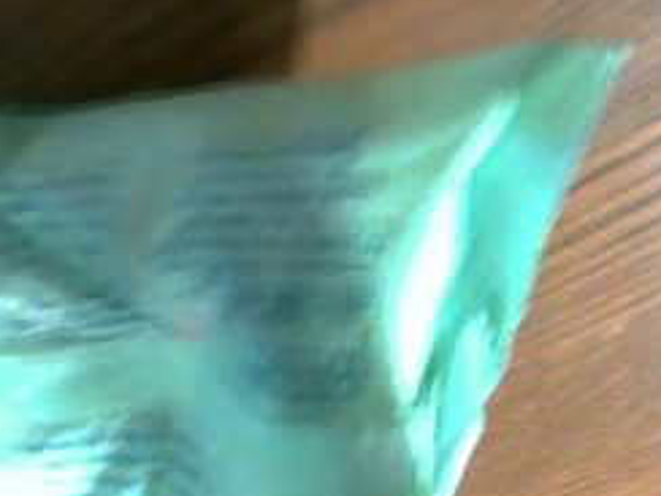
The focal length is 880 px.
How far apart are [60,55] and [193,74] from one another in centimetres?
1.8

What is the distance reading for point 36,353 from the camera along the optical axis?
0.11 m

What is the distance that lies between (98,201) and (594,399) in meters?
0.08

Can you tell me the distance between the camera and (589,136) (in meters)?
0.11

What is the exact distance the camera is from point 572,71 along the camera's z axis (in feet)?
0.36

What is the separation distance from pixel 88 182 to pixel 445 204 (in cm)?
4.1

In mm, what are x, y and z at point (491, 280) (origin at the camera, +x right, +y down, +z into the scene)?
(19, 4, 111)

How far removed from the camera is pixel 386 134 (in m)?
0.10

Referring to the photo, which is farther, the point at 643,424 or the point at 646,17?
the point at 643,424

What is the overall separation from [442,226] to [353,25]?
0.03 meters

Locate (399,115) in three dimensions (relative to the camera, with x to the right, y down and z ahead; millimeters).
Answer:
(7, -14, 99)

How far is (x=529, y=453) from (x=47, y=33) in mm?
92

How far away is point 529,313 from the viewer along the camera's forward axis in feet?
0.41

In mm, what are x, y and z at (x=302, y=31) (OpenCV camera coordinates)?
(-4, -26, 109)

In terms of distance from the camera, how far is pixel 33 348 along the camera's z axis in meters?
0.11

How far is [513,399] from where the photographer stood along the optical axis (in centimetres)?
13.3

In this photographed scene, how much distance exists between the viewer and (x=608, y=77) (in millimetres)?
109

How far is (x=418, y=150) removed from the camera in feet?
0.32

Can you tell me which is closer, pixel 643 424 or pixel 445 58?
pixel 445 58

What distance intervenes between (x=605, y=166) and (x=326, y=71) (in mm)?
36
